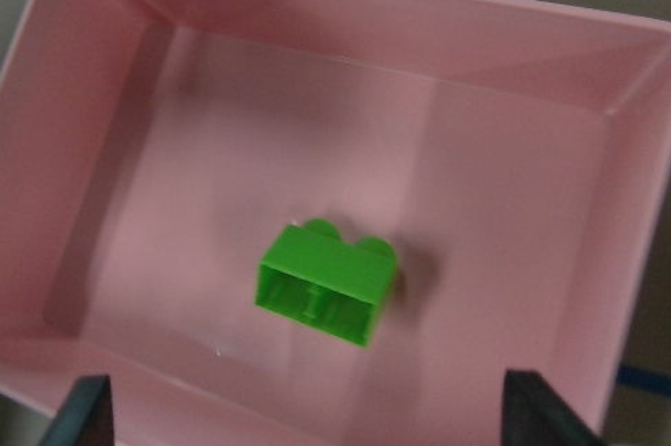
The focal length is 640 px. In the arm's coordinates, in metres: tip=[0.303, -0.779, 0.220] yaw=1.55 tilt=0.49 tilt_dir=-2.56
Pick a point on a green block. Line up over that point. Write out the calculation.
Green block: at (328, 284)
Where the gripper would land: (392, 361)
Error right in the picture ≈ -0.025 m
Error up in the picture ≈ 0.039 m
Picture right, in the arm's axes = (cos(yaw), sin(yaw)) = (cos(1.55), sin(1.55)) = (0.021, 1.000)
Picture up, in the arm's axes = (-sin(yaw), cos(yaw)) = (-1.000, 0.021)
Move = error right × picture right + error up × picture up = -0.025 × (0.021, 1.000) + 0.039 × (-1.000, 0.021) = (-0.040, -0.024) m
Target = tip + move = (0.303, -0.779) + (-0.040, -0.024) = (0.263, -0.803) m
Distance to move = √((-0.040)² + (-0.024)²) = 0.047 m
Lined up already (within 0.02 m)? 0.047 ≥ 0.02, so no
